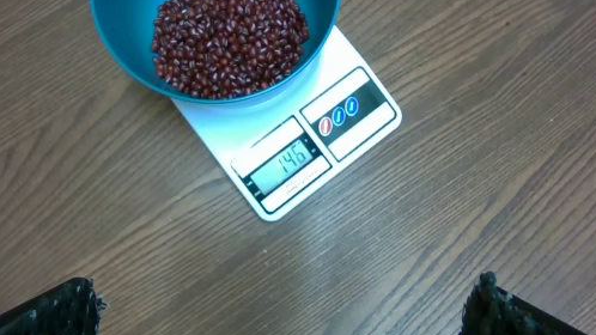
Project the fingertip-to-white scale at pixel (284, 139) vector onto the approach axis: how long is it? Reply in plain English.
Approx. 234 millimetres.

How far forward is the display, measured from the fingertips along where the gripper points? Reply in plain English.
Around 226 millimetres forward.

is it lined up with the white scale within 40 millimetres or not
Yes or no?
no

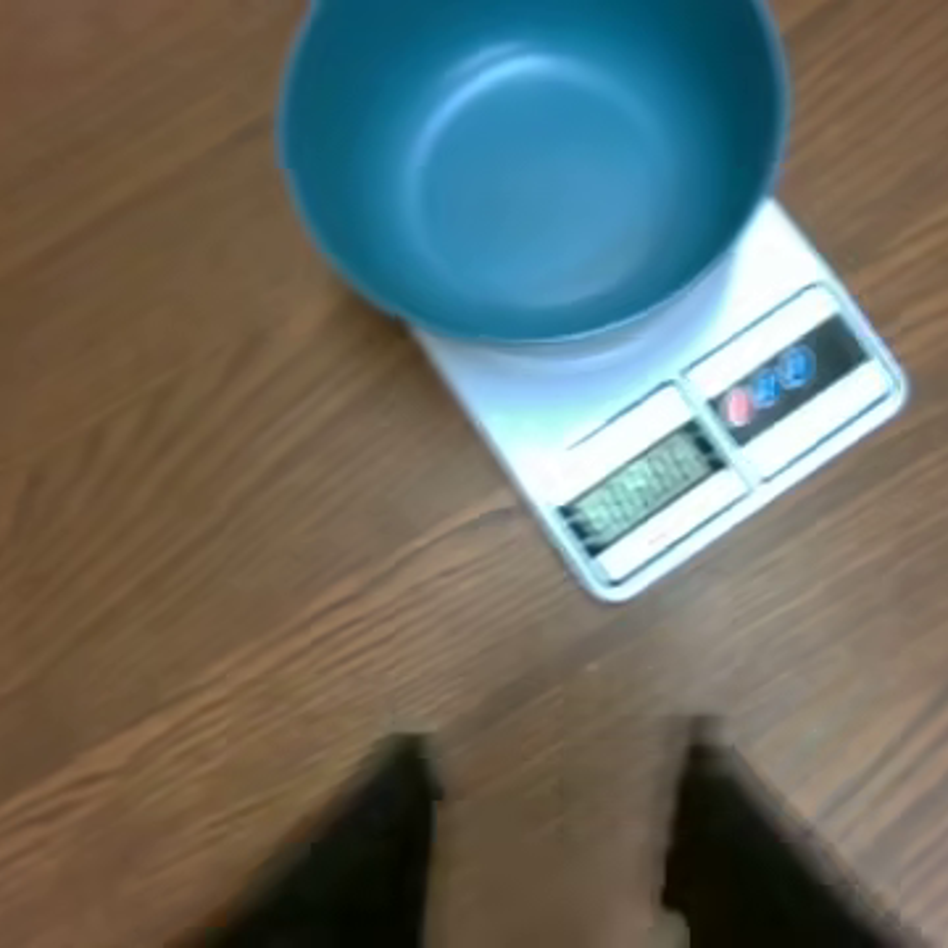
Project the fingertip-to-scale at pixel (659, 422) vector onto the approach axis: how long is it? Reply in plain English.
Approx. 249 millimetres.

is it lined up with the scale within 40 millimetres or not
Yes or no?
no

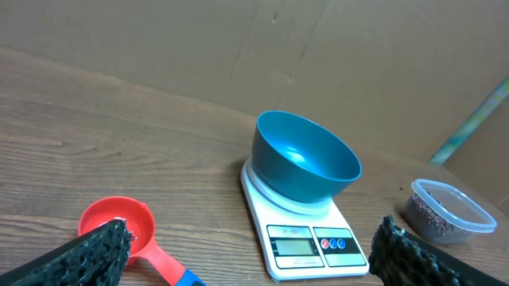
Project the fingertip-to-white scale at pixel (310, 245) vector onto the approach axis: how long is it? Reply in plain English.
Approx. 169 millimetres.

